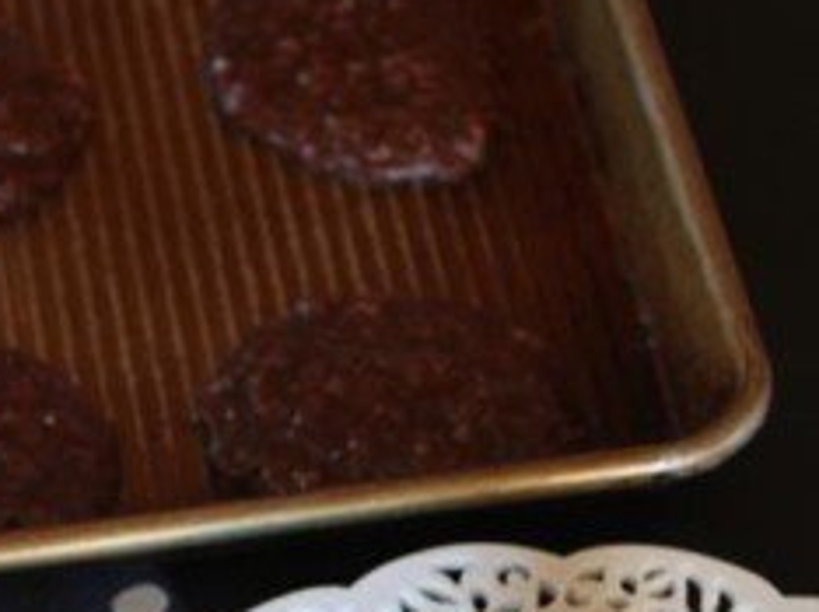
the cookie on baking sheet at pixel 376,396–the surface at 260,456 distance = 27 millimetres
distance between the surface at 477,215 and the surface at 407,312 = 47 millimetres
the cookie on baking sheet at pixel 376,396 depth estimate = 930 millimetres
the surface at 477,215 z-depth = 987 millimetres
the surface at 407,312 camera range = 950 millimetres
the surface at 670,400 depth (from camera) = 940 millimetres
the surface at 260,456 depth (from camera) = 923 millimetres
